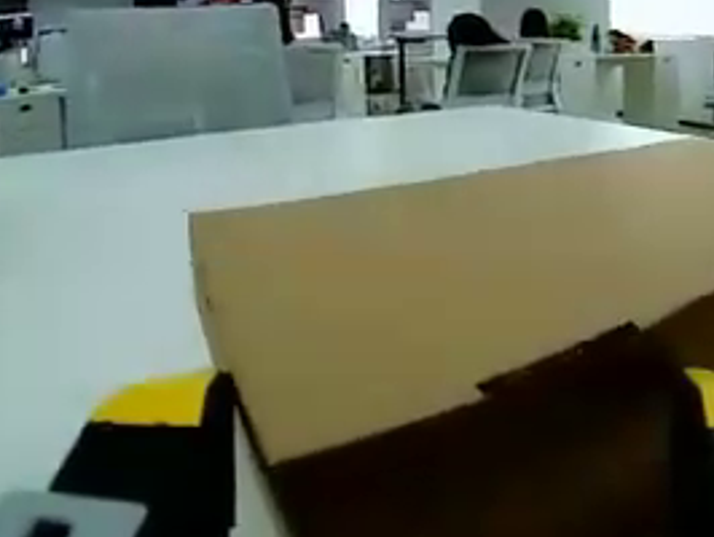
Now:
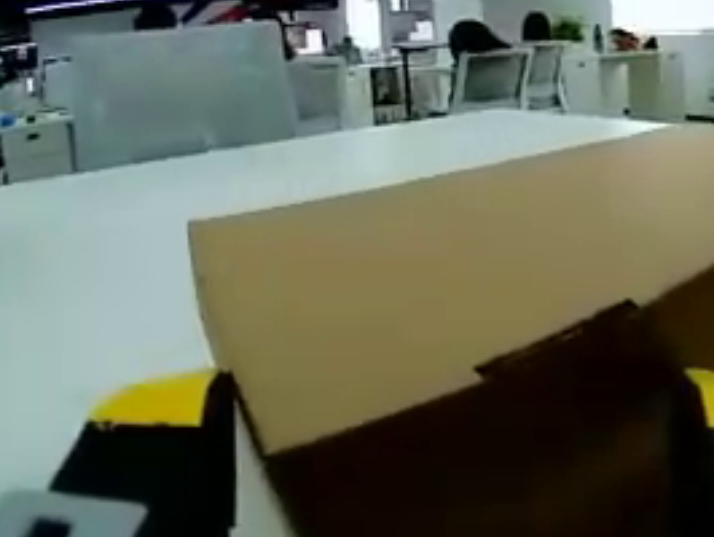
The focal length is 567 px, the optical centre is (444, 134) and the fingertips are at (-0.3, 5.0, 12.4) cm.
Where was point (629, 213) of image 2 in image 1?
[629, 229]
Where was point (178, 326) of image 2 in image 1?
[176, 318]
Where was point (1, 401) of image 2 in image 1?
out of view
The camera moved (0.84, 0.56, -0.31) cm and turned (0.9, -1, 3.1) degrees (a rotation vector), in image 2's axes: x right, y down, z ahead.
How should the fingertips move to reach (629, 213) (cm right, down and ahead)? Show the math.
In image 1: (629, 229)
Lens distortion: too large to triangulate
Depth ≈ 17.1 cm
Right of the camera ≈ 5.9 cm
Down from the camera ≈ 2.5 cm
From the fingertips = (right, down, depth) - fingertips = (5.9, 2.5, 17.1) - (-0.3, 5.0, 12.4) = (6.2, -2.5, 4.7) cm
Would the fingertips close on that exact spot? no
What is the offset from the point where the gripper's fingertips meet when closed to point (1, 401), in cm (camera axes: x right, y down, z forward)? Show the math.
In image 1: out of view, so can't triangulate
Depth ≈ 20.3 cm
Right of the camera ≈ -23.3 cm
Down from the camera ≈ 14.0 cm
From the fingertips = (right, down, depth) - fingertips = (-23.3, 14.0, 20.3) - (-0.3, 5.0, 12.4) = (-23.0, 9.0, 7.9) cm
Would the fingertips close on that exact spot? no
